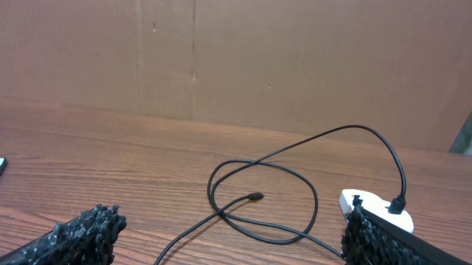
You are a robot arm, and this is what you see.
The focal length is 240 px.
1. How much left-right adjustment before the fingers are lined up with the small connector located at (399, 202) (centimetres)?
That's 19.7 cm to the right.
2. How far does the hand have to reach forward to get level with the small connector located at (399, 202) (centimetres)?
Estimated 15.2 cm.
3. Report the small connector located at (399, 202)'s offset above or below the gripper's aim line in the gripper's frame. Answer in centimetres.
Go 12.3 cm down.
